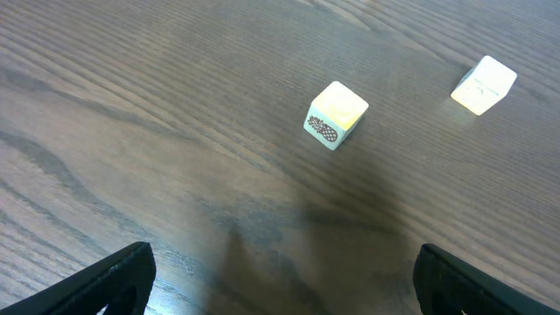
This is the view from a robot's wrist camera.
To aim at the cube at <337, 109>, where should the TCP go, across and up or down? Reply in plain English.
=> About 1.4 in to the right and 0.8 in up.
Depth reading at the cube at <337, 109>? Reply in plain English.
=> 7.2 in from the camera.
